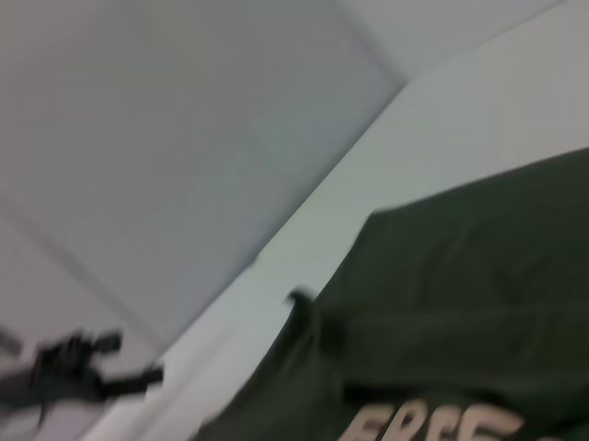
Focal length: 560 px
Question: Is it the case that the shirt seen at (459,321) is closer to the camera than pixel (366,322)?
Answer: yes

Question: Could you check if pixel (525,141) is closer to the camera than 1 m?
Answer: yes

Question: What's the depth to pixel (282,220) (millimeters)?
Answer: about 1002 mm

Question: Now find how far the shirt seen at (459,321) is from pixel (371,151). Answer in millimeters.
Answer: about 597 mm

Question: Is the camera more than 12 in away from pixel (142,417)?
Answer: yes

